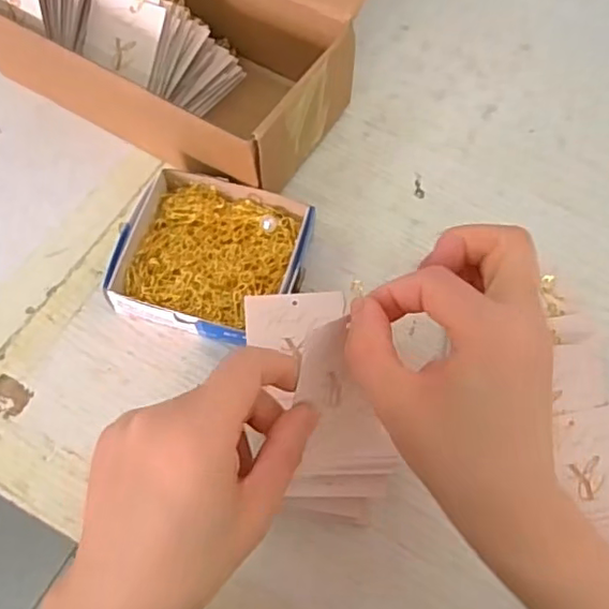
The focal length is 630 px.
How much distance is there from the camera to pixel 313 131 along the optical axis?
1.456 ft

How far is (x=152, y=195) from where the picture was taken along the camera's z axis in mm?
422

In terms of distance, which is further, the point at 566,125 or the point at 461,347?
the point at 566,125

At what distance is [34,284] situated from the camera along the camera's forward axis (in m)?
0.42

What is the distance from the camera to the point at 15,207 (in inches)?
17.77

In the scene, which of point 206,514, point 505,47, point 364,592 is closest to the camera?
point 206,514

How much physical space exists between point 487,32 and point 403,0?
76 mm

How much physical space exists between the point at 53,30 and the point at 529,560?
1.433 ft

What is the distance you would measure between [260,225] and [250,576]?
21.5 centimetres

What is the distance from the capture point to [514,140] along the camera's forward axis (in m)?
0.48

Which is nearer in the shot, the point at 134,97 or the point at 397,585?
the point at 397,585

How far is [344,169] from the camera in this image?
464 mm

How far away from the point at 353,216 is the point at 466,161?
9.8 cm

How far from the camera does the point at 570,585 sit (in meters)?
0.24

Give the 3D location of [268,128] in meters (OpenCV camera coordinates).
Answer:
(-0.022, -0.106, 0.380)

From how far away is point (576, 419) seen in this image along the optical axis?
363mm

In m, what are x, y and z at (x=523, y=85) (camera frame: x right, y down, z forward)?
(0.174, -0.174, 0.504)

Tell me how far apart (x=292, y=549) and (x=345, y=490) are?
0.04 meters

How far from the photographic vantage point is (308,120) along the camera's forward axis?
0.42 m

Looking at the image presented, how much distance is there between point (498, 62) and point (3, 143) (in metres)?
0.39

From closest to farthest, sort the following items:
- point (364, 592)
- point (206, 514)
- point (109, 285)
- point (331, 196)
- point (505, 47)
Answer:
point (206, 514) → point (364, 592) → point (109, 285) → point (331, 196) → point (505, 47)

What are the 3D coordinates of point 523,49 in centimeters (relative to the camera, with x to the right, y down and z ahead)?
(18.1, -21.0, 52.3)

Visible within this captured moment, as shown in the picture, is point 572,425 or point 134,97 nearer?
point 572,425
